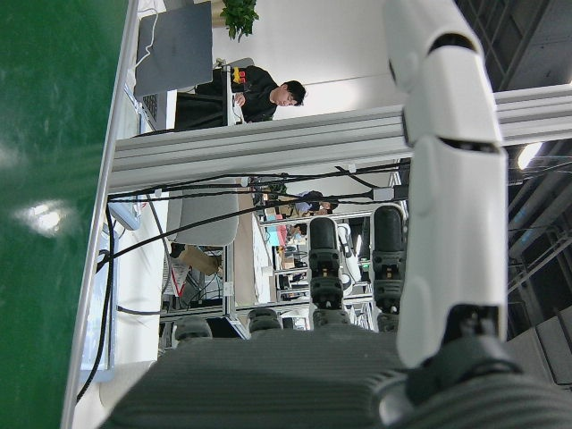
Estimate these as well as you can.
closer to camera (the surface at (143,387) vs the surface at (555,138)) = The surface at (143,387).
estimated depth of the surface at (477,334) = 7.0 cm.
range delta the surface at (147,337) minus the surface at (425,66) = 96.0 cm.
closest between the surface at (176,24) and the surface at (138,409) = The surface at (138,409).
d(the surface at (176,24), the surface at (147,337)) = 88.8 cm.
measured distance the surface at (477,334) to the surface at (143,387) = 6.0 cm.
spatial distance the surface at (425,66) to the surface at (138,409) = 8.7 cm.
